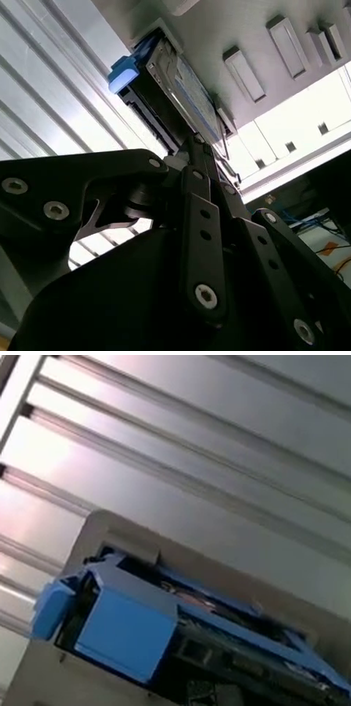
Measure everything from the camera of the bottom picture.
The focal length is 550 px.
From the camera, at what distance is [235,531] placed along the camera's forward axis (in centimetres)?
33.2

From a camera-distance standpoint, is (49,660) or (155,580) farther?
(49,660)

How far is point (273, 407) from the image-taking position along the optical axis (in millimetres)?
329

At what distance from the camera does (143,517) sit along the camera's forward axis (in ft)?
1.087

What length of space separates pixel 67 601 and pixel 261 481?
18.7 cm

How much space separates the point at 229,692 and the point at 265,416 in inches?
8.40

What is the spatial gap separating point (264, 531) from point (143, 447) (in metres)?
0.089

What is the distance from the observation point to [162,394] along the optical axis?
330mm

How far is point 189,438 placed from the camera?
0.330 meters

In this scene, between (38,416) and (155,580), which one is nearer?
(155,580)

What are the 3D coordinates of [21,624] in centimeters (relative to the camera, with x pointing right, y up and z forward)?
(-9.2, -5.6, 33.4)

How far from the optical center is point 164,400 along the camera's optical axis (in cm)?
33.1

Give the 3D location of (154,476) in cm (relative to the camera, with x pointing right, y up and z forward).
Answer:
(-1.3, 3.3, 33.2)

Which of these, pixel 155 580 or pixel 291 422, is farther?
pixel 291 422

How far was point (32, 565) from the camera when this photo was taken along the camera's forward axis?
0.333m

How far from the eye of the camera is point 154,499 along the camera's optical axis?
13.03 inches

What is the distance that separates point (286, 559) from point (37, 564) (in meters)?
0.150

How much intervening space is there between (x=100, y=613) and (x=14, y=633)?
18.0 cm

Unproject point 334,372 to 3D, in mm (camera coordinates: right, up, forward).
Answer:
(98, 97, 328)

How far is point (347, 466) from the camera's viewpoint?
1.083 ft

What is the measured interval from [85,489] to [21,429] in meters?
0.054
